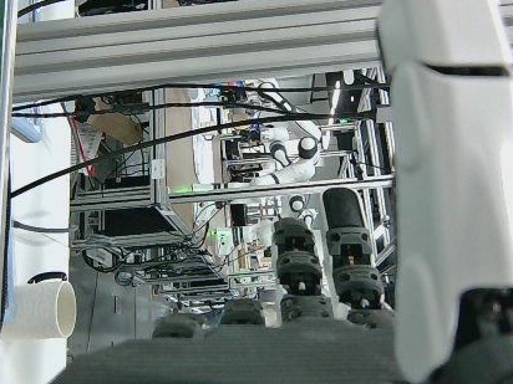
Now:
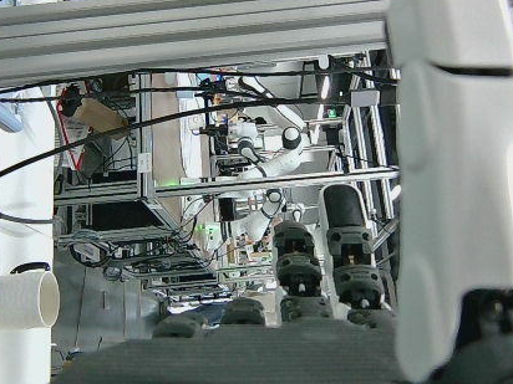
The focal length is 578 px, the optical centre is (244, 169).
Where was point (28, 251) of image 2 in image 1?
[45, 260]
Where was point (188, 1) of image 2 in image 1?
[213, 17]
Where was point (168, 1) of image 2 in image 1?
[193, 17]
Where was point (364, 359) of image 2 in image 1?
on the gripper
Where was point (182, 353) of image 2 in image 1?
on the gripper
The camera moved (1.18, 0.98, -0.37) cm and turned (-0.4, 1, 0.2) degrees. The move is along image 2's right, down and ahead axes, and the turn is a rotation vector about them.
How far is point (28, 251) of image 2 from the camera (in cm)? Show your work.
In image 1: (45, 260)
Lens distortion: small
With the camera's turn undone = (45, 260) rotated by (0.4, -1, -0.2) degrees = (34, 257)
Disparity in x = 34 - 28 = 6 px, too small to triangulate
Depth ≈ 101.5 cm
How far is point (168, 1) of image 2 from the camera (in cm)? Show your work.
In image 1: (193, 17)
Lens distortion: small
With the camera's turn undone = (193, 17) rotated by (0.4, -1, -0.2) degrees = (182, 13)
Disparity in x = 182 - 168 = 14 px
Pixels from centre = 182 - 244 = -62 px
Depth = (focal length × move right - pixels from centre × move ahead) / disparity = (578 × 1.18 - (-62) × (-0.37)) / 14 = (682.04 - 22.94) / 14 = 659.1 / 14 = 47.1 cm
